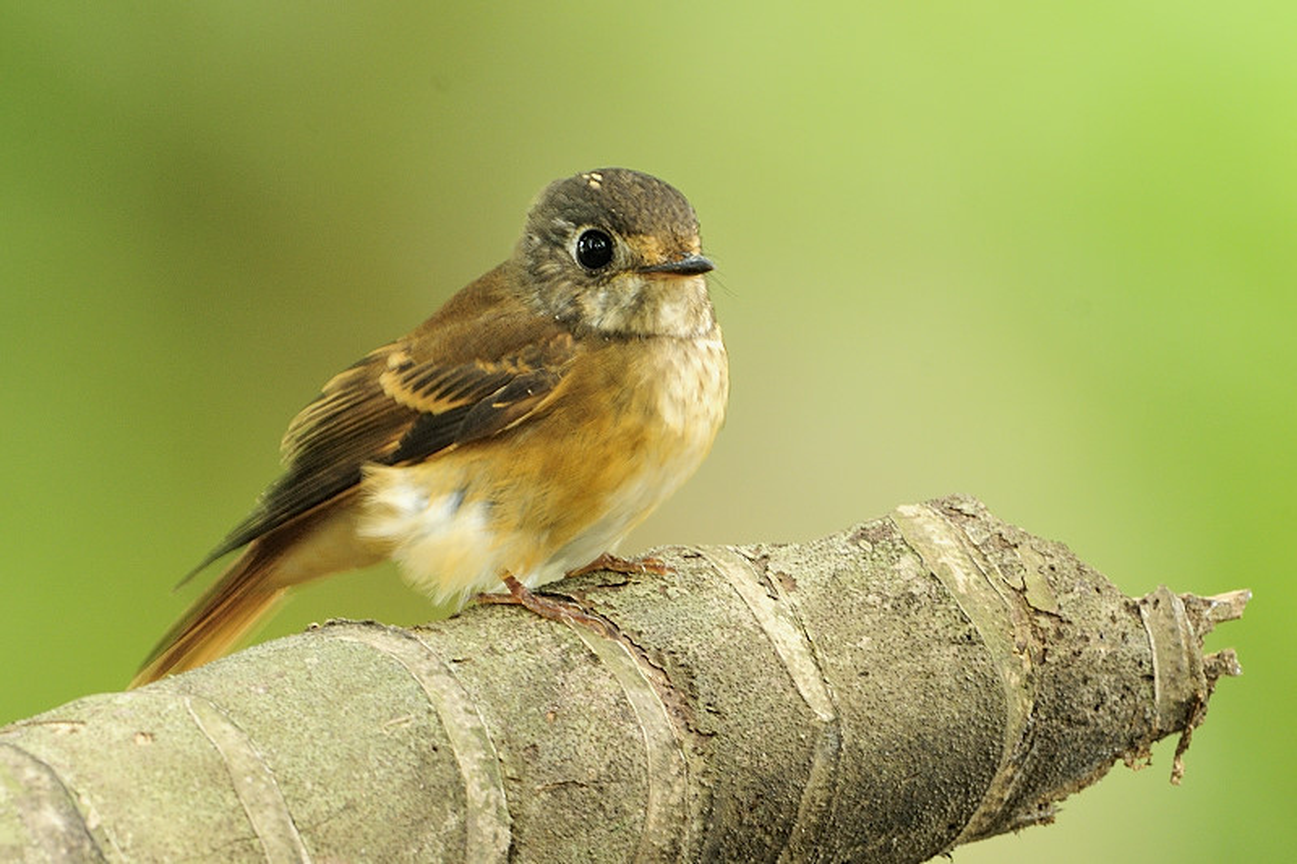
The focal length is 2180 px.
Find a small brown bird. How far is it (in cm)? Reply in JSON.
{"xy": [496, 422], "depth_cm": 29.1}
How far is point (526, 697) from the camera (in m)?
0.229
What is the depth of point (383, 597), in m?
0.349
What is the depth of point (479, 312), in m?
0.316
